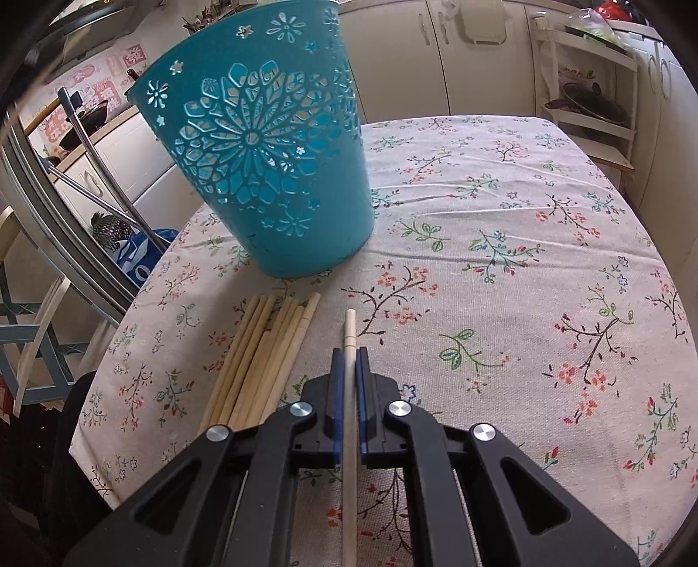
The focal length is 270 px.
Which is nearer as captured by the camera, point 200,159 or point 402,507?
point 402,507

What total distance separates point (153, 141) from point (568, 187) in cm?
135.9

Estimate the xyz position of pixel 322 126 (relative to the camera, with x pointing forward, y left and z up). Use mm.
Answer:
(112, 14, 81)

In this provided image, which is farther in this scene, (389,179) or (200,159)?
(389,179)

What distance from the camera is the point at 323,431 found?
7.3 cm

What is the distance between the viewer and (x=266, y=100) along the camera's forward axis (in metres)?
0.089

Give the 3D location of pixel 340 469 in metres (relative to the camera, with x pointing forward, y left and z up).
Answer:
(0.097, 0.005, -0.076)

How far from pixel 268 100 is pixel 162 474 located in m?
0.138

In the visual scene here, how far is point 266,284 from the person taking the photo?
0.611ft

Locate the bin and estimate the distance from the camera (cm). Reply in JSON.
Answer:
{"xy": [271, 153], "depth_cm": 10.9}

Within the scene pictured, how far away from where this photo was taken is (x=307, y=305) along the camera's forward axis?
6.30 inches

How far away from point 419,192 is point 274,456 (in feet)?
0.680

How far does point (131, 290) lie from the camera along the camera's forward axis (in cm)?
47.1

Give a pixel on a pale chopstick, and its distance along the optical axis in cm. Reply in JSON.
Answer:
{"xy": [349, 340], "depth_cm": 13.5}

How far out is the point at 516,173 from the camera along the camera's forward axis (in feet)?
0.624

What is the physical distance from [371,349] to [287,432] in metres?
0.072

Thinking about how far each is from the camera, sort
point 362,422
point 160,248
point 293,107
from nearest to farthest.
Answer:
point 362,422
point 293,107
point 160,248

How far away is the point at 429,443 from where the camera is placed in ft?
0.207

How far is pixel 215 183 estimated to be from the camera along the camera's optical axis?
4.65 inches
